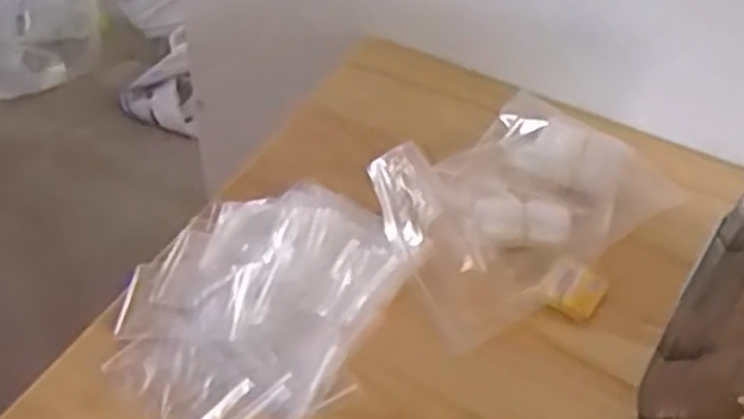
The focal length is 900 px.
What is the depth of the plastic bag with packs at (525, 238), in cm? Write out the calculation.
Edges: (428, 312), (669, 178)
Physical size ≈ 23.1 cm
Size in pixels = √((669 − 428)² + (312 − 178)²) = 276 px
Depth = focal length × physical size / size in pixels = 900 × 23.1 / 276 = 75.3 cm
